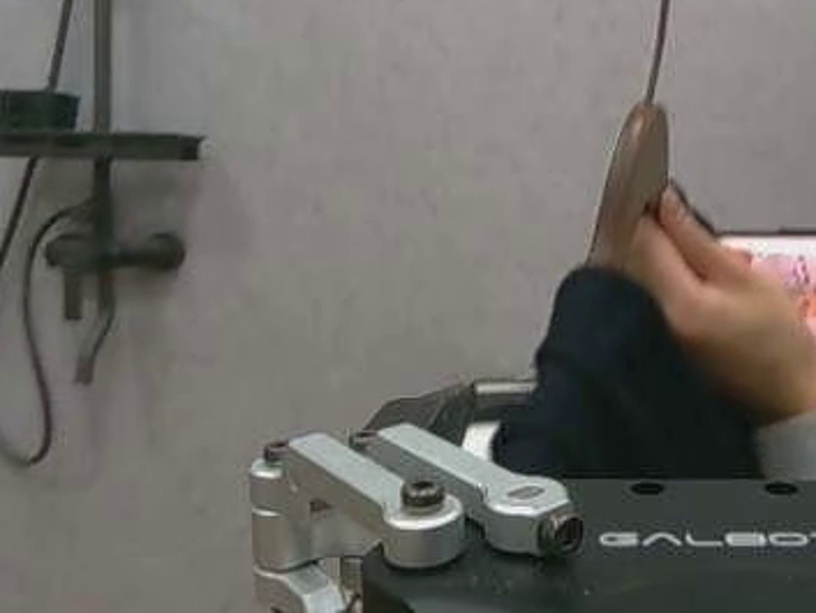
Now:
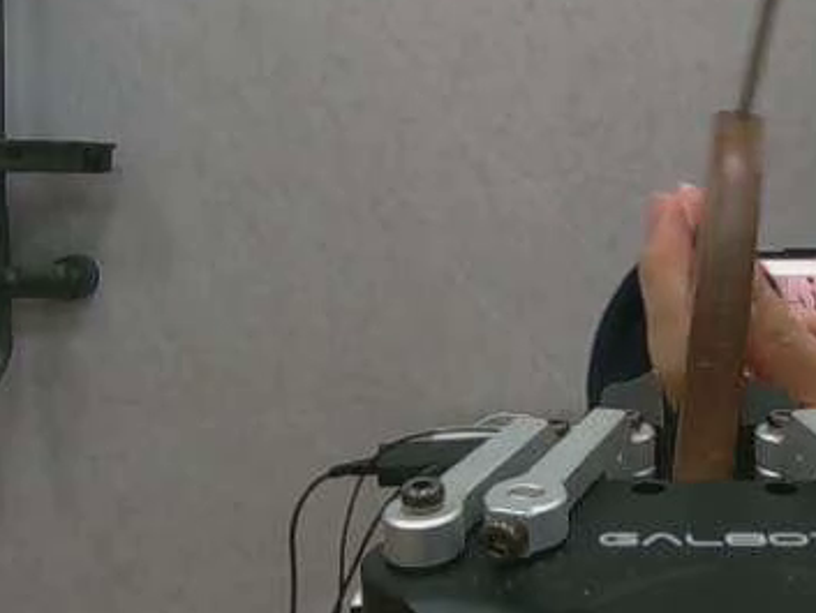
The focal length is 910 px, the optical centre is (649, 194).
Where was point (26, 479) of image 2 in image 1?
[123, 425]
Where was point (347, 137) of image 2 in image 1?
[400, 132]
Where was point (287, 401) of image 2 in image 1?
[346, 360]
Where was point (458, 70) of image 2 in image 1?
[496, 74]
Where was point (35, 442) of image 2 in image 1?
[131, 393]
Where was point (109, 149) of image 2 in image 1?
[198, 140]
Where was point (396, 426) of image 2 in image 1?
[440, 384]
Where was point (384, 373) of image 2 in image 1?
[430, 337]
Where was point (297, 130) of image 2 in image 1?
[357, 125]
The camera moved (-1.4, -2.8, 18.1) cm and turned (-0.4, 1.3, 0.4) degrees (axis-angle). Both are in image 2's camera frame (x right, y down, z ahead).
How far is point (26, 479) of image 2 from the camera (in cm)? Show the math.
In image 1: (123, 425)
Lens distortion: too large to triangulate
Depth by eye ~ 121.6 cm
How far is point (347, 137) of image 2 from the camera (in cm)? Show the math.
In image 1: (400, 132)
Lens distortion: small
With the camera's turn undone = (400, 132) rotated by (0.4, -1.3, -0.4) degrees = (377, 127)
Shift in x = 377 - 347 = 30 px
Pixels from centre = 377 - 649 = -272 px
Depth = (focal length * move right - pixels from centre * move ahead) / shift = (910 * (-1.4) - (-272) * 18.1) / 30 = (-1274 - (-4923.2)) / 30 = 3649.2 / 30 = 121.6 cm
